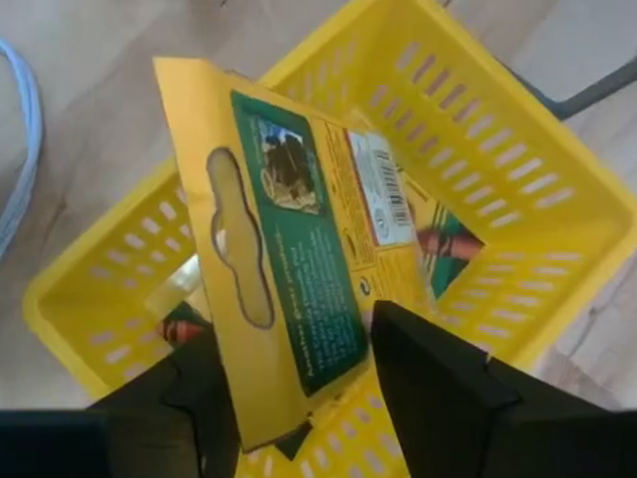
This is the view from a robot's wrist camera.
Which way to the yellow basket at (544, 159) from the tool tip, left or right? Easy: right.
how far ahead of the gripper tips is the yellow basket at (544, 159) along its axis Something like 43 mm.
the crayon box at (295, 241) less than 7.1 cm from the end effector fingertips Yes
